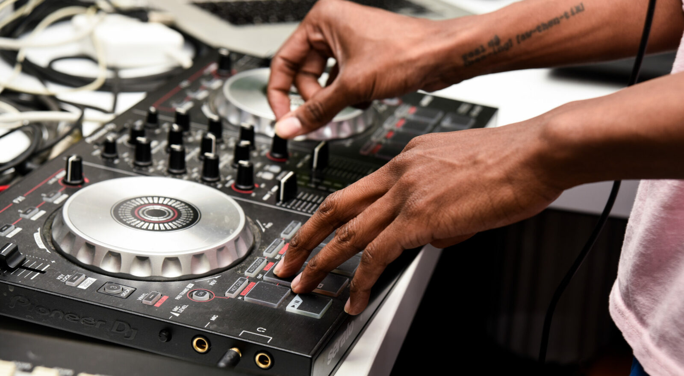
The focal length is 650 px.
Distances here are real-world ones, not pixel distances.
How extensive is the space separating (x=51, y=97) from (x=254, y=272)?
25.3 inches

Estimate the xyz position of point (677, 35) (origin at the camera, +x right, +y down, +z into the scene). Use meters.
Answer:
(0.43, -0.20, 0.84)

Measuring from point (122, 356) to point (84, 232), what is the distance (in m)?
0.22

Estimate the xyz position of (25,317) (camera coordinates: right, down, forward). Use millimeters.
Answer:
(-272, 111, 558)

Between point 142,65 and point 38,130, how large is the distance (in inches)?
14.1

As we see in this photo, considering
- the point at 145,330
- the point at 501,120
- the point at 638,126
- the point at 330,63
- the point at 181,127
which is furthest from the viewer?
the point at 330,63

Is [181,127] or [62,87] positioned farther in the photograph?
[62,87]

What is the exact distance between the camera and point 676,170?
46cm

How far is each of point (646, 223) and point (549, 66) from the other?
34 cm

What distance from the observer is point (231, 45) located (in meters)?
1.39

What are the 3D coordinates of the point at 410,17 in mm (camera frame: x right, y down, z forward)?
(99, -248, 945)

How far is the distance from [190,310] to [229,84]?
1.70ft

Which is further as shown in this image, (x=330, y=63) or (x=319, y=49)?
(x=330, y=63)

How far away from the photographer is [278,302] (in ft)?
1.86

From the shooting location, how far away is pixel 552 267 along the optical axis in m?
1.48

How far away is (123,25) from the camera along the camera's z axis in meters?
1.27

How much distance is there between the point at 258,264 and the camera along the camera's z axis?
0.62m

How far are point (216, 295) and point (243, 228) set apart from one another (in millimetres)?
91

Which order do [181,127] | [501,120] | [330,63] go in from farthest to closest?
[330,63] → [501,120] → [181,127]

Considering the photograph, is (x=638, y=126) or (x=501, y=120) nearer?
(x=638, y=126)

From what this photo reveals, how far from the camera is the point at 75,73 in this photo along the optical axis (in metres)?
1.21

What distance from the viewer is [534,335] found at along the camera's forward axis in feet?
4.93

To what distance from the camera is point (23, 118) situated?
946mm
